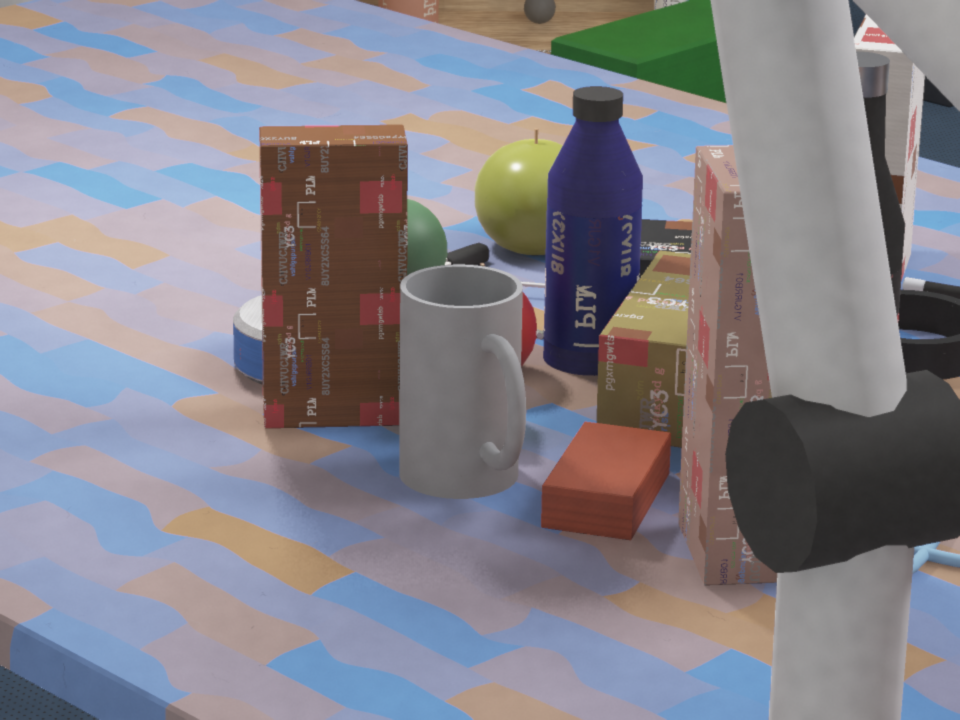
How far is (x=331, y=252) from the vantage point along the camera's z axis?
5.314 ft

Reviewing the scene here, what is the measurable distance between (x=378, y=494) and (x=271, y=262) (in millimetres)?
149

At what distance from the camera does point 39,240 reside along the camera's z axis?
6.379 ft

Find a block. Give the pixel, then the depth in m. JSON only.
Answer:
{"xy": [606, 480], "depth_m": 1.537}

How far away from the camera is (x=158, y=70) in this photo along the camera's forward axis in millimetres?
2319

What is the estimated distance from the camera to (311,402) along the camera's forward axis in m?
1.653

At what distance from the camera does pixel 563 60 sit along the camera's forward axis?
7.756 ft

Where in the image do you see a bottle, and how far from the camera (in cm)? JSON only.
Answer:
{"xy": [590, 231], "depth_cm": 170.4}

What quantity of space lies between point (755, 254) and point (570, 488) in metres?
0.380

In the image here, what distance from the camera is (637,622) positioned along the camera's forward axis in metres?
1.441

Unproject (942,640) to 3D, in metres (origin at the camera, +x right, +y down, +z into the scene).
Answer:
(0.230, 0.139, 1.429)

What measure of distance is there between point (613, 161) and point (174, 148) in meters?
0.534

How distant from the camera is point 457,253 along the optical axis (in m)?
1.896

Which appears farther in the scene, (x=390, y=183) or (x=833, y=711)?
(x=390, y=183)

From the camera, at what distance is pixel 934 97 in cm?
461.9

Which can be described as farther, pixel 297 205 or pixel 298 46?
pixel 298 46

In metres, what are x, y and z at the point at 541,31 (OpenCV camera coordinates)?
(0.081, -0.435, 3.807)

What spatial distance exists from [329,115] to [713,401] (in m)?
0.835

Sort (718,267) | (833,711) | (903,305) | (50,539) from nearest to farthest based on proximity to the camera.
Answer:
(833,711) < (718,267) < (50,539) < (903,305)
